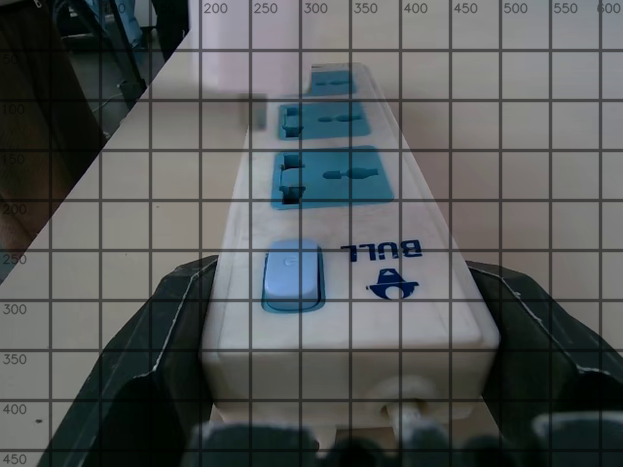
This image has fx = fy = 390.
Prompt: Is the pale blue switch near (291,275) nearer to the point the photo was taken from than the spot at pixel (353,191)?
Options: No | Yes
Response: Yes

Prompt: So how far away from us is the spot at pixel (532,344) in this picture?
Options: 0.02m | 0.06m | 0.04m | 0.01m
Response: 0.06m

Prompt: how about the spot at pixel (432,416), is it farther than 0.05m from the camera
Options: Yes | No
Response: Yes

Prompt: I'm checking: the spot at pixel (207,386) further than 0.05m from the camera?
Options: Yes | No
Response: Yes

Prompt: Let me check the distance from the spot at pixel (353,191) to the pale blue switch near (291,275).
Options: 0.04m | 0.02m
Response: 0.04m

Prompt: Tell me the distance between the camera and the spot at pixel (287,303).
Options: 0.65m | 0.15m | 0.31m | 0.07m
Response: 0.07m

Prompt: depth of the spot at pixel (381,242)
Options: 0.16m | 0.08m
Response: 0.08m

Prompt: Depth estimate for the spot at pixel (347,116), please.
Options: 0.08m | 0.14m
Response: 0.14m

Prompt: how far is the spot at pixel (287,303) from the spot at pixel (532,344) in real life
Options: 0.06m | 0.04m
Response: 0.04m

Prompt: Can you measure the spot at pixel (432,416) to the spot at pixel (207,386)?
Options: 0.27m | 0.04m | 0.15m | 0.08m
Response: 0.04m

